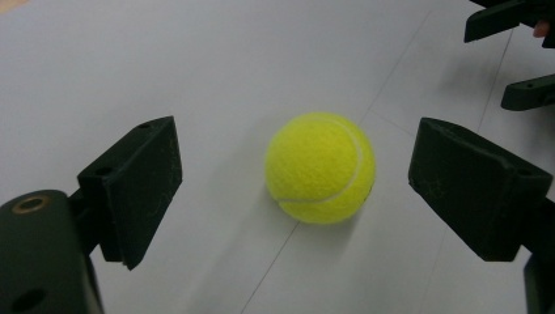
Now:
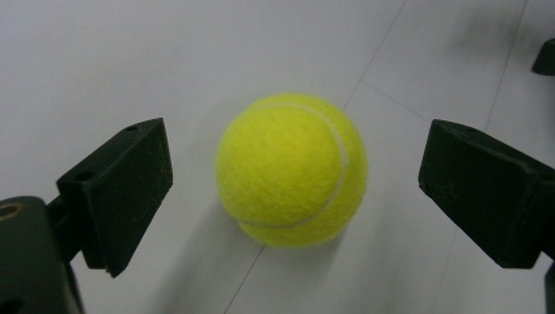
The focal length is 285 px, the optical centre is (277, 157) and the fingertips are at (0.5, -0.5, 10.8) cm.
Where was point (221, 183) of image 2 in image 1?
[272, 170]
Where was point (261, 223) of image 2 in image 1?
[300, 198]
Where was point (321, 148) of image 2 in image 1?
[344, 147]
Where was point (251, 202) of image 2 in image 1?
[295, 182]
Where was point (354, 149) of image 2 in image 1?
[366, 150]
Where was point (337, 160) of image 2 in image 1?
[355, 156]
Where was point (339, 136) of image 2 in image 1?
[356, 141]
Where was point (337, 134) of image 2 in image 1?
[355, 139]
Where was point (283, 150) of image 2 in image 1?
[319, 147]
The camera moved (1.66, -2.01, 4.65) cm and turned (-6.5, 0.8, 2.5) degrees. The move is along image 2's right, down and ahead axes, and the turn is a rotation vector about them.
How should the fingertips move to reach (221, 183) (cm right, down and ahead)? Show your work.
Match in image 1: (272, 170)
Lens distortion: small
Without the rotation = (272, 170) rotated by (6.5, -0.8, -2.5) degrees = (268, 138)
Shift in x = 268 - 221 = 47 px
Pixels from centre = 268 - 277 = -9 px
Depth = (focal length × move right - pixels from centre × move ahead) / shift = (285 × 1.66 - (-9) × 4.65) / 47 = (473.1 - (-41.85)) / 47 = 514.95 / 47 = 11.0 cm
Right of the camera = (x - centre x) × depth / focal length = (221 - 277) × 11.0 / 285 = -2.2 cm
Down from the camera = (y - centre y) × depth / focal length = (183 - 157) × 11.0 / 285 = 1.0 cm
Offset = (right, down, depth) - fingertips = (-2.2, 1.0, 11.0) - (0.5, -0.5, 10.8) = (-2.7, 1.5, 0.2) cm
Between the fingers? maybe
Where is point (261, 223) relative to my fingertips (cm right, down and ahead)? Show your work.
Match in image 1: (300, 198)
Lens distortion: small
Without the rotation = (300, 198) rotated by (6.5, -0.8, -2.5) degrees = (297, 164)
Shift in y = 164 - 223 = -59 px
Pixels from centre = 164 - 157 = 7 px
Depth = (focal length × move down - pixels from centre × move ahead) / shift = (285 × (-2.01) - 7 × 4.65) / (-59) = (-572.85 - 32.55) / (-59) = -605.4 / (-59) = 10.3 cm
Right of the camera = (x - centre x) × depth / focal length = (261 - 277) × 10.3 / 285 = -0.6 cm
Down from the camera = (y - centre y) × depth / focal length = (223 - 157) × 10.3 / 285 = 2.4 cm
Offset = (right, down, depth) - fingertips = (-0.6, 2.4, 10.3) - (0.5, -0.5, 10.8) = (-1.1, 2.9, -0.5) cm
Between the fingers? no
